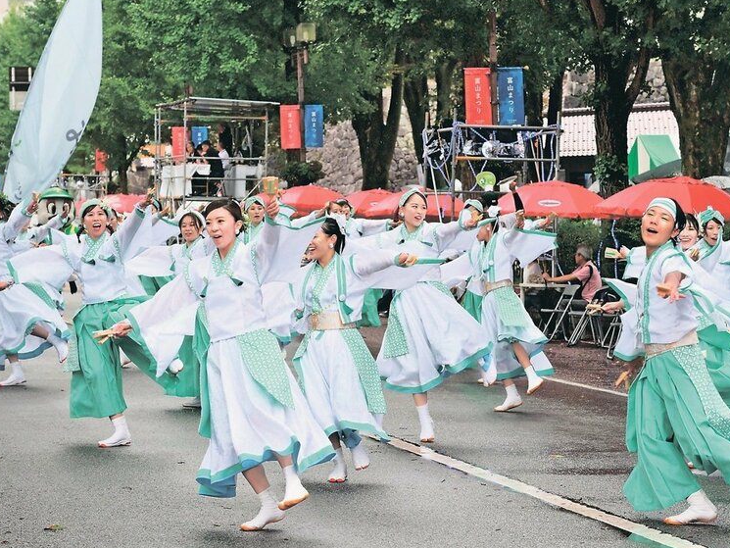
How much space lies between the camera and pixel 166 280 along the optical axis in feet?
53.2

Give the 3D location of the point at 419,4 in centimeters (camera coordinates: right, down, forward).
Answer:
(97, -476, 2670)

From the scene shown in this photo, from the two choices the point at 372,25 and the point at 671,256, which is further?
the point at 372,25

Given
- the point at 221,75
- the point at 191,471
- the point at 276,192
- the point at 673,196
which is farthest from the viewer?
the point at 221,75

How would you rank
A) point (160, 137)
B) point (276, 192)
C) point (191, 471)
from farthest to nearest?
point (160, 137) → point (191, 471) → point (276, 192)

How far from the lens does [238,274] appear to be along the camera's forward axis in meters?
7.98

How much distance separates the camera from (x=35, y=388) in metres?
14.5

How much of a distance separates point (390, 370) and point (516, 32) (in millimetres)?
16619

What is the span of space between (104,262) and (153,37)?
25707 mm

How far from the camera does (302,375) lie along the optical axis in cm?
931

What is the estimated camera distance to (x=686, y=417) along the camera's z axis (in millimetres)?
7945

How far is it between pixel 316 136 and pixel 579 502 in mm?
25400

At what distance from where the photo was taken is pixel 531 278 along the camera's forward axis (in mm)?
20860

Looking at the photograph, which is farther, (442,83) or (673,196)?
(442,83)

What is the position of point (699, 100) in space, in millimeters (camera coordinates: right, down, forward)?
(5670, -2943, 25651)

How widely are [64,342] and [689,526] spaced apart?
8.89 m

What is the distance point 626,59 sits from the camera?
875 inches

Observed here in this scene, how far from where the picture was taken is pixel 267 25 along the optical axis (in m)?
34.4

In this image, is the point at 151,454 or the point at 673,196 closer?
the point at 151,454

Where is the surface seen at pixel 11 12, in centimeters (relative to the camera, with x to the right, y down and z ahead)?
(-1671, -1236, 7121)

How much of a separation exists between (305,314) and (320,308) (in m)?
0.22

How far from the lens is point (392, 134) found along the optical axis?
1527 inches

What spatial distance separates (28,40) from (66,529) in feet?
185
